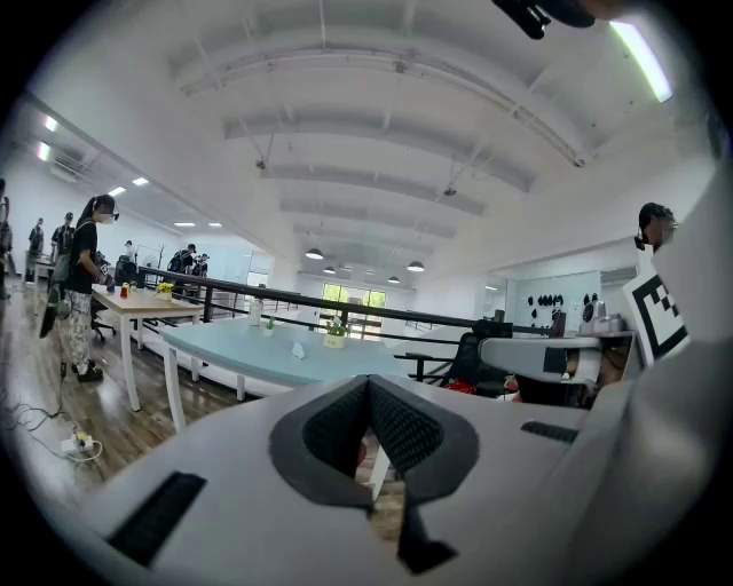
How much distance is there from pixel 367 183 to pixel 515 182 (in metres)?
2.933

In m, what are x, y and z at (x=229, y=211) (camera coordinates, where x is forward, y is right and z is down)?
(2.754, -2.777, -1.653)

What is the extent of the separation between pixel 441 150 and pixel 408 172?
3.058ft

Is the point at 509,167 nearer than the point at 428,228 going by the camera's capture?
Yes

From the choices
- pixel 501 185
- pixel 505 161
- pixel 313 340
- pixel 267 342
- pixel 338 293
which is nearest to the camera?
pixel 267 342

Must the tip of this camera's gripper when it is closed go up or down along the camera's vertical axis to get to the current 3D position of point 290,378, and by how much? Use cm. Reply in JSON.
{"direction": "down", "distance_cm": 24.8}

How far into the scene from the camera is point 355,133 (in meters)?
2.066

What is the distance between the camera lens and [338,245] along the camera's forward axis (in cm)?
620.8

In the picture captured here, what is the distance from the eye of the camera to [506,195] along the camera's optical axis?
2756 millimetres

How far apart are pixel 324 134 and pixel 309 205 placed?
8.280 feet

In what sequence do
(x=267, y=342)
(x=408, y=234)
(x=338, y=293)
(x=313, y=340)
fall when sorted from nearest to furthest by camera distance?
(x=267, y=342) → (x=313, y=340) → (x=408, y=234) → (x=338, y=293)

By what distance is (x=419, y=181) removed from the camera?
126.89 inches

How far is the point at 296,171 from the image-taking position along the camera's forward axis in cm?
326.4

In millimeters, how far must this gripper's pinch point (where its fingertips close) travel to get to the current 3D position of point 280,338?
1016

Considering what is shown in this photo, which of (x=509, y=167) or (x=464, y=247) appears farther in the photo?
(x=464, y=247)

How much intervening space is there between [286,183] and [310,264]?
325.0 centimetres

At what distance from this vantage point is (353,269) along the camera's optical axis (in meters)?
6.591

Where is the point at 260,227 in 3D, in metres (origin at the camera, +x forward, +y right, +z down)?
(3.877, -2.747, -1.694)

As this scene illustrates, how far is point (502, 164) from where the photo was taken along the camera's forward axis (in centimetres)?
206.0

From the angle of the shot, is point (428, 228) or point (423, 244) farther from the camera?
point (423, 244)

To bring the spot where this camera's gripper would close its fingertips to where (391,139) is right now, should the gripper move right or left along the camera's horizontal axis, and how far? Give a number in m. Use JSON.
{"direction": "right", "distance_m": 0.339}

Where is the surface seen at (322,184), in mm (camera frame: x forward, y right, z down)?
(3654, -1081, -2572)

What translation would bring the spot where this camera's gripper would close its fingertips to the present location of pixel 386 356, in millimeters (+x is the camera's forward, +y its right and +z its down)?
(887, 101, 324)

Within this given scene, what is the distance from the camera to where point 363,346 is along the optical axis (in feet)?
3.772

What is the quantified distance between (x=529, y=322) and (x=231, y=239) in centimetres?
889.6

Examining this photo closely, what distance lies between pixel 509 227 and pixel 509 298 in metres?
2.167

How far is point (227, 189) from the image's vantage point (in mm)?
2504
